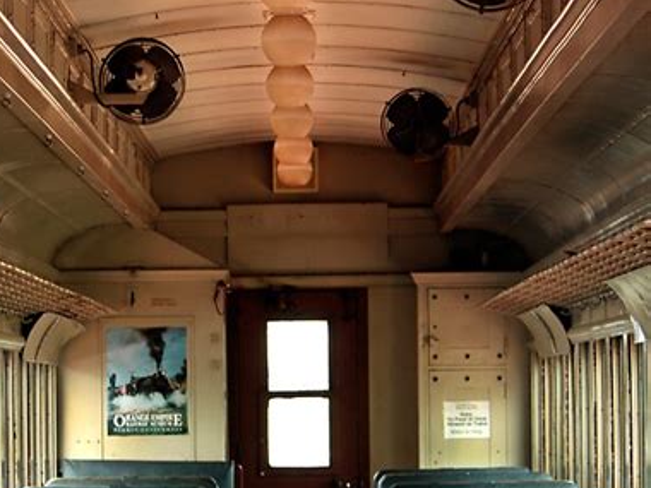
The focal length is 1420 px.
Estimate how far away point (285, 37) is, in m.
7.543
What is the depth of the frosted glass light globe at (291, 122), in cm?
996.1
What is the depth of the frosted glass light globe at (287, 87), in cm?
871.9
